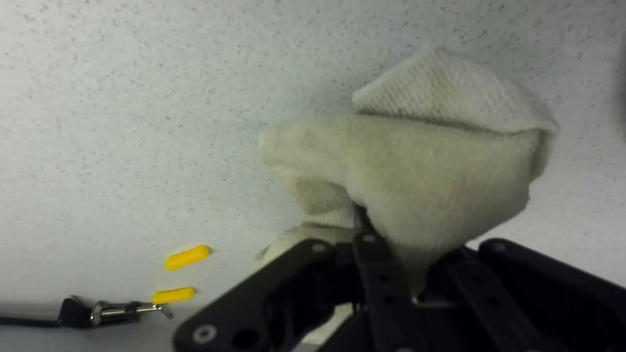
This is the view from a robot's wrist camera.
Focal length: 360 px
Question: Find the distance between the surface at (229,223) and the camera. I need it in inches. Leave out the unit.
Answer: 13.3

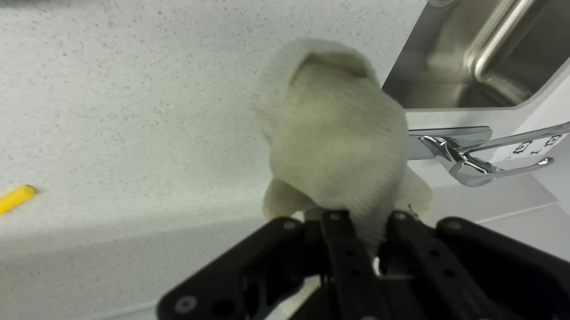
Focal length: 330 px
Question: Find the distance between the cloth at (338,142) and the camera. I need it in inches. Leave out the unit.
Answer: 5.3

